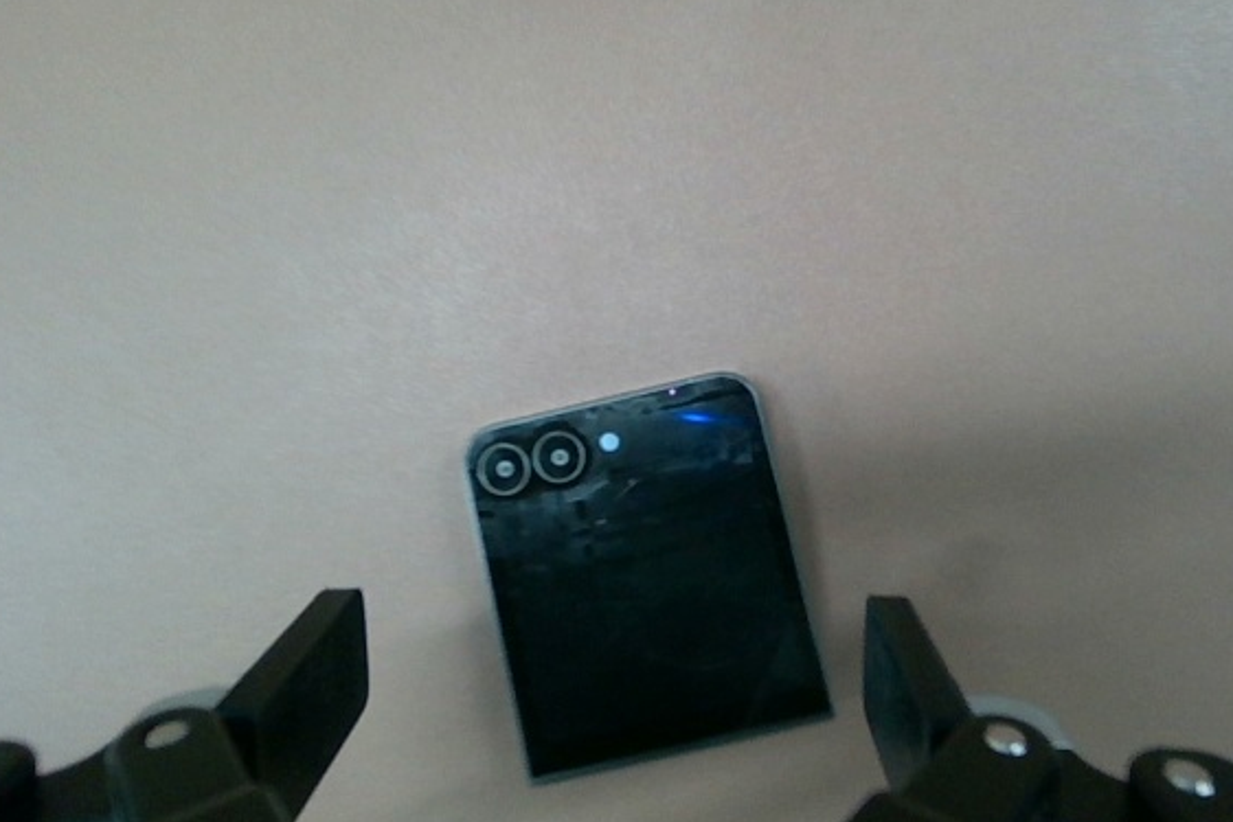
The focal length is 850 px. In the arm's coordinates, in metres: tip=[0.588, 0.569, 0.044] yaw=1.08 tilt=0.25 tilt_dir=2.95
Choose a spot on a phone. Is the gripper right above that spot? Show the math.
Phone: at (632, 522)
Where the gripper would land: (646, 574)
Offset right in the image: about -0.003 m
Offset up in the image: about 0.012 m
Image right, in the arm's axes = (cos(yaw), sin(yaw)) = (cos(1.08), sin(1.08)) = (0.471, 0.882)
Image up, in the arm's axes = (-sin(yaw), cos(yaw)) = (-0.882, 0.471)
Move = offset right * image right + offset up * image up = -0.003 * (0.471, 0.882) + 0.012 * (-0.882, 0.471) = (-0.012, 0.003) m
Goal = tip + move = (0.588, 0.569) + (-0.012, 0.003) = (0.576, 0.572) m
Length of the move = sqrt((-0.012)^2 + 0.003^2) = 0.012 m
Lined up (within 0.02 m)? 0.012 < 0.02, so yes
